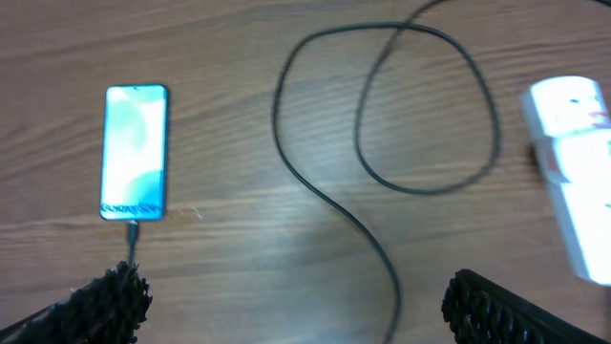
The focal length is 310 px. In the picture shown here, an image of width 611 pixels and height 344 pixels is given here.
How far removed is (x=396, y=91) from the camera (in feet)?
1.146

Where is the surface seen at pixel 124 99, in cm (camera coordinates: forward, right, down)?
(36.5, -21.2, -8.4)

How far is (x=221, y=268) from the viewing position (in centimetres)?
34.8

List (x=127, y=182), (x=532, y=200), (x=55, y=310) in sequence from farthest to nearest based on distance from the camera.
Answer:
(x=127, y=182), (x=532, y=200), (x=55, y=310)

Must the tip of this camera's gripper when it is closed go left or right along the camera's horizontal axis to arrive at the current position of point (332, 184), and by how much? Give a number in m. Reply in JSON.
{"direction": "right", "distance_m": 0.033}

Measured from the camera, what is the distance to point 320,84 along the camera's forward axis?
1.171 ft

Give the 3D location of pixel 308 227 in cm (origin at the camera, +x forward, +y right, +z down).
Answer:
(34.4, 0.7, 6.3)

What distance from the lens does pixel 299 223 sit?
345 millimetres

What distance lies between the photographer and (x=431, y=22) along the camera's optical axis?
1.160ft

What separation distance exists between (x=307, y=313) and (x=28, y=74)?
1.481 feet

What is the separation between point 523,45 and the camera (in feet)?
1.126

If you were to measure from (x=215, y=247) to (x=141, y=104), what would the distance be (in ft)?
0.620

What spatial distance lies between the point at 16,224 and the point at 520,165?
1.926 ft

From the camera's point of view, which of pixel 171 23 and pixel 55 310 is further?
pixel 171 23

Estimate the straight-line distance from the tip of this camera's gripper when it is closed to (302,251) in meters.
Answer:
0.253

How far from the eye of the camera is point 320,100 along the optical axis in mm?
355

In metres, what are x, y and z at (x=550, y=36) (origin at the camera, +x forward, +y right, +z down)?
(0.342, 0.276, -0.149)

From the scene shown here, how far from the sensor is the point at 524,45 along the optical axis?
1.126 ft

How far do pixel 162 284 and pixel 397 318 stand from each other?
0.264m

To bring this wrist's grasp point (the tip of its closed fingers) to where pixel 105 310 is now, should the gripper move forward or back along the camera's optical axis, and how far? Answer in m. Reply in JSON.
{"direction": "back", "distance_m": 0.021}

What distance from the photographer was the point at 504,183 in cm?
33.2

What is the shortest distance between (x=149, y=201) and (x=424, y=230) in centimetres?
30.9

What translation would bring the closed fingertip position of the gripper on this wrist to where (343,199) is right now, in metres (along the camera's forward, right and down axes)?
(0.249, 0.045, -0.003)

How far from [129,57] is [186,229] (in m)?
0.223

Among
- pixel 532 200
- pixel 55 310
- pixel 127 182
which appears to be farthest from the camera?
pixel 127 182

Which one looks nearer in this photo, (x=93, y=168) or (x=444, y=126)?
(x=444, y=126)

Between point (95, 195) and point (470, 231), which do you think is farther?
point (95, 195)
